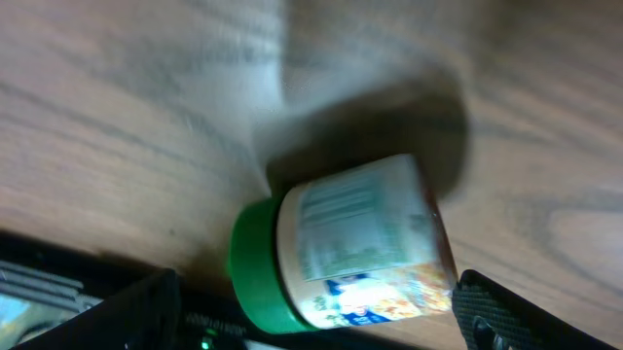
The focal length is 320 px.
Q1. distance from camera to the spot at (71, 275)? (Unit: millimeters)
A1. 235 millimeters

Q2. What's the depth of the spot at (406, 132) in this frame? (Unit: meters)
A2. 0.146 meters

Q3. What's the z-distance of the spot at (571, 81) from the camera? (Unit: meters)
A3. 0.122 meters

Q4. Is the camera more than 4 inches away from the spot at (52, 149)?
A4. yes

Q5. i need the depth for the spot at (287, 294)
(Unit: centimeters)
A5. 12.4 centimeters

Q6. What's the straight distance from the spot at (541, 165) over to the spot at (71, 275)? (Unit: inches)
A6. 12.3 inches

